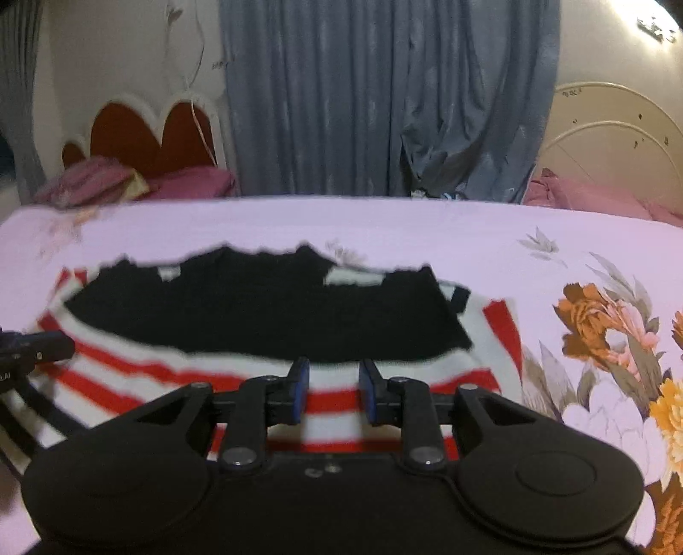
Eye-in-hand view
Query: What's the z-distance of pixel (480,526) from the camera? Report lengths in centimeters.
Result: 3.7 centimeters
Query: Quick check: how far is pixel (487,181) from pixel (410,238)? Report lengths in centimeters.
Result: 108.5 centimeters
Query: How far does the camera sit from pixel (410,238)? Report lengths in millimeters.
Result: 333 millimeters
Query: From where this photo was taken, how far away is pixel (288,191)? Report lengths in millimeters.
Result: 1475 millimeters
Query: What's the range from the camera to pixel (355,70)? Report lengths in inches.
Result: 42.8 inches
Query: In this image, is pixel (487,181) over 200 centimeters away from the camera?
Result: nope
